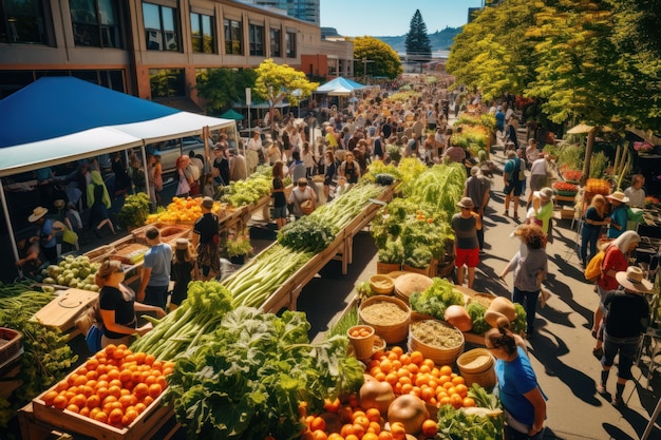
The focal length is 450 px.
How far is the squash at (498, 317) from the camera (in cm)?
548.8
